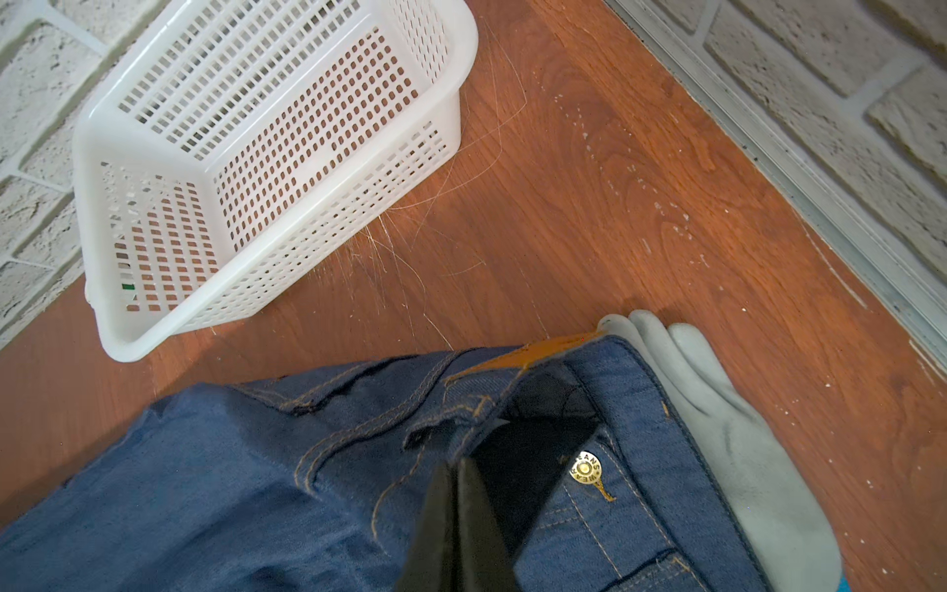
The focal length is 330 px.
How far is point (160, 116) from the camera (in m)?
0.345
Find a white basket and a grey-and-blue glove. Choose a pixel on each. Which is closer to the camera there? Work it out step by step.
White basket: at (255, 154), depth ≈ 38.0 cm
Grey-and-blue glove: at (718, 421), depth ≈ 19.8 cm
Depths: 19.8 < 38.0
Closer to the camera: grey-and-blue glove
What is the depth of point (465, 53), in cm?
18.6
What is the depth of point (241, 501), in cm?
28.8
